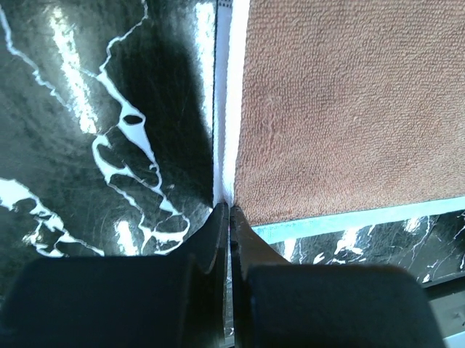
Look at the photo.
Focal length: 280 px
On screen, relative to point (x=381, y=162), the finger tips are lower.
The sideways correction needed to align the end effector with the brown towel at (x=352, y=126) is 2.3 inches right.
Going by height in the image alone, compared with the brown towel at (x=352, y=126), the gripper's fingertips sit lower.
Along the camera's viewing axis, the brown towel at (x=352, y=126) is 5.3 inches out.
